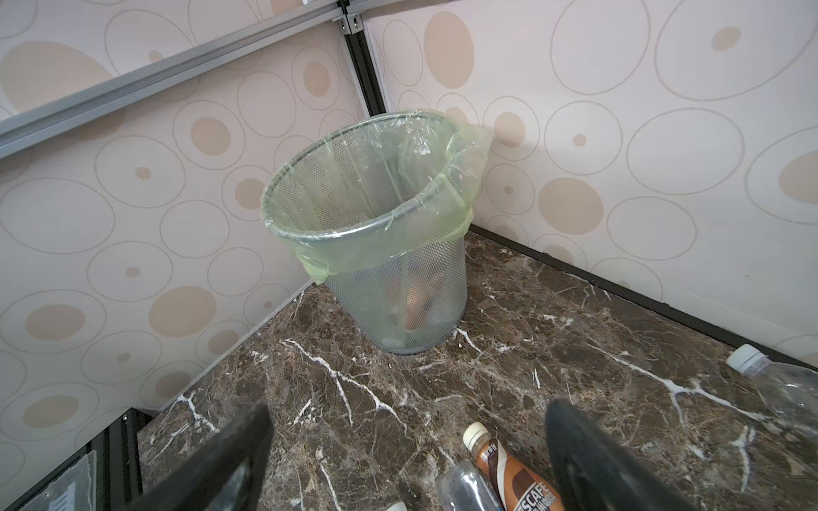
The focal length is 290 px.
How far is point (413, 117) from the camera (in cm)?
42.5
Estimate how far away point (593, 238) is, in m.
0.488
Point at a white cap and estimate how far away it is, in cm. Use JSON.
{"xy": [745, 355], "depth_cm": 34.2}
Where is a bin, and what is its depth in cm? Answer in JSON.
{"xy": [367, 203], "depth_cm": 52.0}
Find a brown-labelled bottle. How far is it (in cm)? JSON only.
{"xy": [524, 490], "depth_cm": 29.2}
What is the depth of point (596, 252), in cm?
49.9
